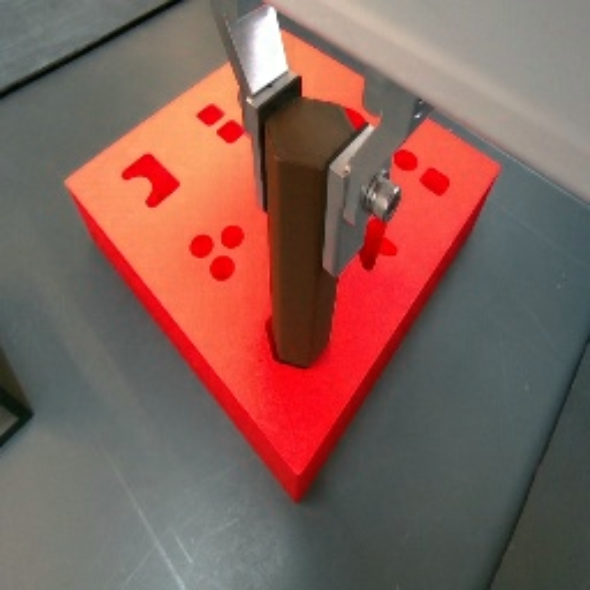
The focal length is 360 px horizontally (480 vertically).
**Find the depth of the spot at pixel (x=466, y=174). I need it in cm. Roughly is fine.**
26

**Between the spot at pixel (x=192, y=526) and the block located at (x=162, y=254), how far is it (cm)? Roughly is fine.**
12

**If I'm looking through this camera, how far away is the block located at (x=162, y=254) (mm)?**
224

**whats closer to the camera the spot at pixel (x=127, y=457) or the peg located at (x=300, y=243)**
peg located at (x=300, y=243)

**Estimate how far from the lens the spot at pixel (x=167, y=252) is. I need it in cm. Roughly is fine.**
23

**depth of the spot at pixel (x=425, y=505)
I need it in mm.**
208

